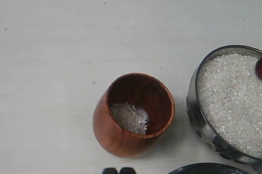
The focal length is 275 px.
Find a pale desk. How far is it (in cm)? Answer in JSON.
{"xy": [20, 105], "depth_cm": 30.6}
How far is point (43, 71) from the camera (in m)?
0.330
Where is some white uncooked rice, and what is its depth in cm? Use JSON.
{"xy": [245, 105], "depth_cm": 30.2}
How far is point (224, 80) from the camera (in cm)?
31.3
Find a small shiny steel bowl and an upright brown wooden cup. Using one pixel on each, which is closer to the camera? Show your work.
Small shiny steel bowl: at (196, 124), depth ≈ 29.5 cm
Upright brown wooden cup: at (124, 136), depth ≈ 23.9 cm
Compare the depths: 23.9 < 29.5
Closer: upright brown wooden cup
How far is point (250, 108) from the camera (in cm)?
30.1
